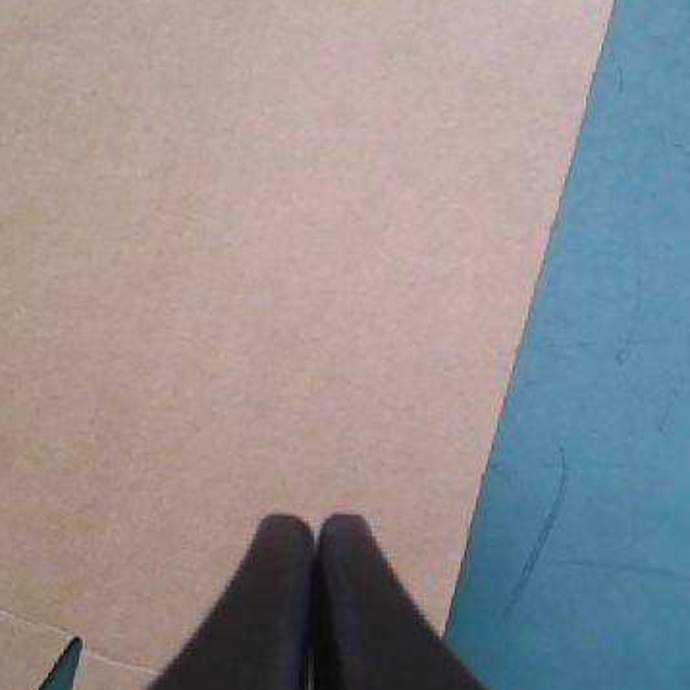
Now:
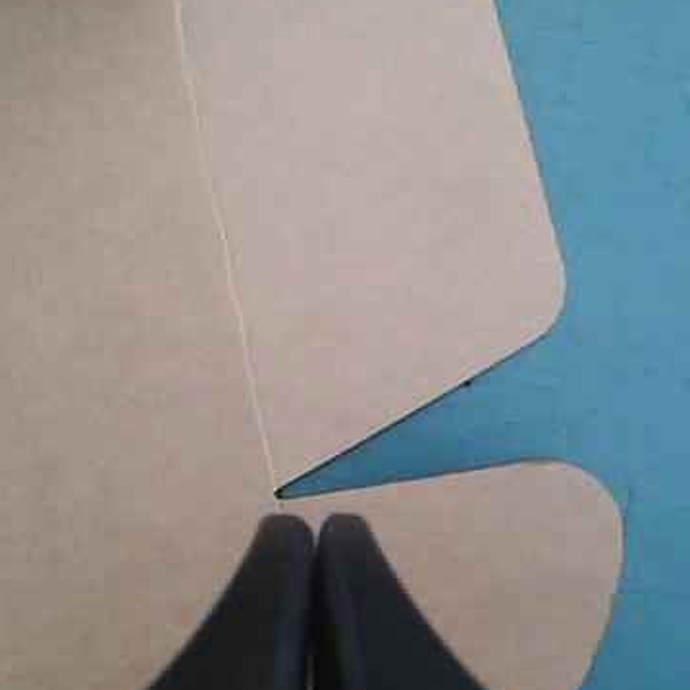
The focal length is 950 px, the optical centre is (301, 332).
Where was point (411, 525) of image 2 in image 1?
[350, 500]
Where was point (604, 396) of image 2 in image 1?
[540, 369]
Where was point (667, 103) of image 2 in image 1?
[603, 78]
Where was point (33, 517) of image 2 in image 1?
out of view
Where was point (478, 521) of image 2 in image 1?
[417, 495]
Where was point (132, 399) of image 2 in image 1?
[65, 377]
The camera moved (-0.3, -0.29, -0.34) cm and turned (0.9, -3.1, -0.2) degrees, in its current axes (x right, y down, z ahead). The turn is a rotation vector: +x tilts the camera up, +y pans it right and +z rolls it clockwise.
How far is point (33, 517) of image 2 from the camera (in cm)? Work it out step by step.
Same point in image 1: out of view, so can't triangulate
Depth by eye ≈ 28.6 cm
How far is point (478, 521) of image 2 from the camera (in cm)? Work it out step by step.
Same point in image 1: (417, 495)
Lens distortion: small
With the camera's turn undone = (417, 495) rotated by (-0.9, 3.1, 0.2) degrees = (469, 512)
Disparity in x = 469 − 478 = -9 px, too small to triangulate
Depth by eye ≈ 27.2 cm
